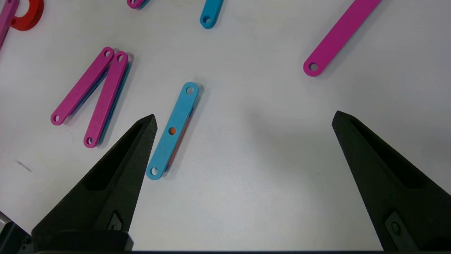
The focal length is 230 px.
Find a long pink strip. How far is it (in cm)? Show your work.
Location: (90, 78)
Endpoints: (53, 124), (112, 49)
Size in pixels = √((112 - 53)² + (124 - 49)²) = 95 px
Real size ≈ 13.0 cm
Distance = focal length · real size / size in pixels = 230 · 13.0 / 95 = 31.5 cm
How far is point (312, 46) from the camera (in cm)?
24.4
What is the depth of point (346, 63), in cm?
23.3
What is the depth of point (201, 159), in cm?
26.0
